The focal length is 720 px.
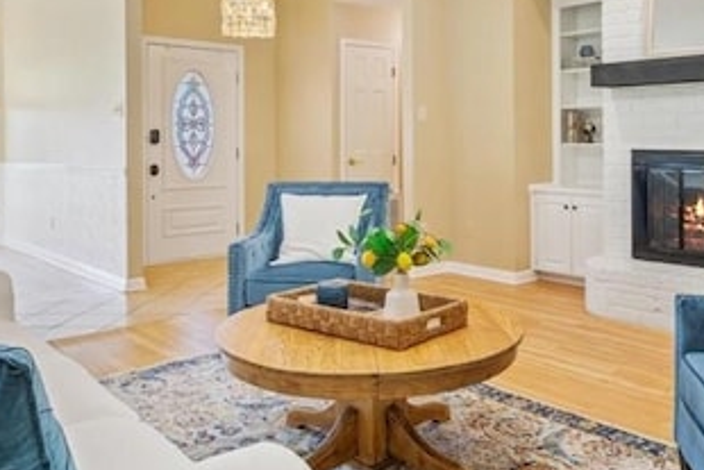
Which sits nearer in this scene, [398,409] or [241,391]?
[398,409]

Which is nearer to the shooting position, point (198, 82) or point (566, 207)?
point (566, 207)

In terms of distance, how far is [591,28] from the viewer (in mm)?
5515

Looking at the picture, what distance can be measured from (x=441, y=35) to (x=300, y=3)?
171cm

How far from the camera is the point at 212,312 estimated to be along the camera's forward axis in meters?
4.93

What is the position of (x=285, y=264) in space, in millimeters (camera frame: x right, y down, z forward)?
(-344, 141, 3934)

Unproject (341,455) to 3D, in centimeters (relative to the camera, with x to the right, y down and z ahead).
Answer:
(-2, 72, 255)

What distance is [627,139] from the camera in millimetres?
4577

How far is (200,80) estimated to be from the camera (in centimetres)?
685

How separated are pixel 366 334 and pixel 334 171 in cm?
442

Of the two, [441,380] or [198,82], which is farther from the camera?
[198,82]

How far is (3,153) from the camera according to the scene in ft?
27.2

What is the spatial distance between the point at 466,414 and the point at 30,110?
239 inches

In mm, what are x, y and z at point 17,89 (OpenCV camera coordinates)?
(-3516, -1566, 7822)

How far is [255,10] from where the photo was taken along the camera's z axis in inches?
226

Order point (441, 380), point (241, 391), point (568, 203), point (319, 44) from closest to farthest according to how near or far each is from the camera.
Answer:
point (441, 380) → point (241, 391) → point (568, 203) → point (319, 44)

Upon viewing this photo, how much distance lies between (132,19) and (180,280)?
2.08 metres

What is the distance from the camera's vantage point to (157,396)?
3.39m

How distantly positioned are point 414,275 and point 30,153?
13.9ft

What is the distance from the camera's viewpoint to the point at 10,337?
2.60 metres

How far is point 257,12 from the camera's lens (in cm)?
576

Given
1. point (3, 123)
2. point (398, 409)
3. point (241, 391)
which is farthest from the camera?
point (3, 123)

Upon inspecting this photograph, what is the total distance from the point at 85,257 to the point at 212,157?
1.45 meters
